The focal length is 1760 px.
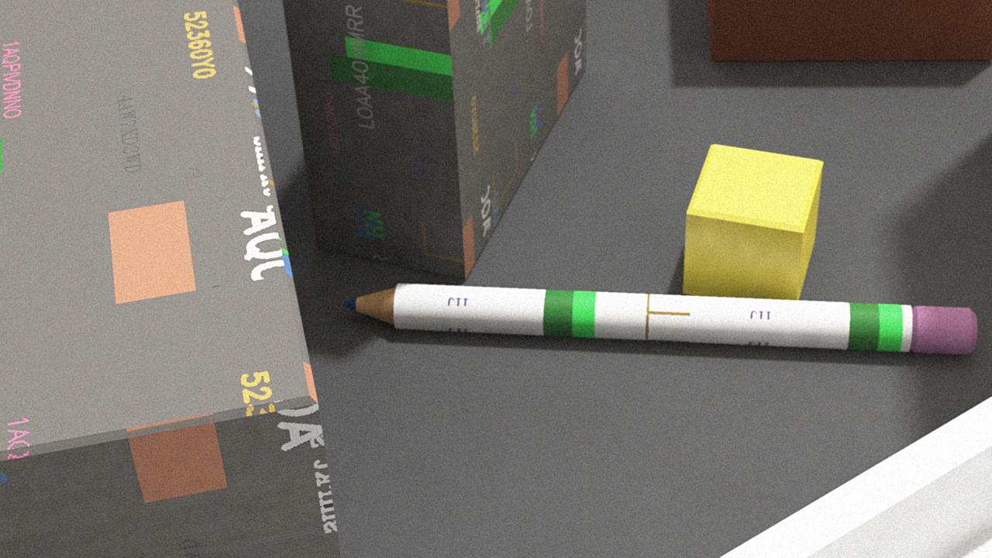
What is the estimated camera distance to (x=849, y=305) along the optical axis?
1.010ft

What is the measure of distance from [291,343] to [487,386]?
97 mm

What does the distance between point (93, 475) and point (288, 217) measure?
142 mm

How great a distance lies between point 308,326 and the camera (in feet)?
1.05

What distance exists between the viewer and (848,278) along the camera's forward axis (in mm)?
325

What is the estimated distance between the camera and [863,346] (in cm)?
30.7

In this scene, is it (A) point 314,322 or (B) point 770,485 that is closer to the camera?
(B) point 770,485

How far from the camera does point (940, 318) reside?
305 mm

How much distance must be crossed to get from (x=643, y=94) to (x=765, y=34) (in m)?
0.03

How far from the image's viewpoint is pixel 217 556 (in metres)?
0.22

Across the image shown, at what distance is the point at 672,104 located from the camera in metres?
0.37

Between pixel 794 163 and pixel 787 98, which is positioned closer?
pixel 794 163

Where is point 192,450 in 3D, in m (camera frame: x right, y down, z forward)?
(-0.036, 0.020, 0.208)

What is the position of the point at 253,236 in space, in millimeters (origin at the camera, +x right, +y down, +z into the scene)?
(-32, -6, 230)

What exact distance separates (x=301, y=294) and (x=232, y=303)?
0.11 m

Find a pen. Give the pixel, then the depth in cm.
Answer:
[674, 318], 30.9 cm

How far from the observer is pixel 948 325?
30.4 centimetres

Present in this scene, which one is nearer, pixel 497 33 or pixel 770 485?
pixel 770 485
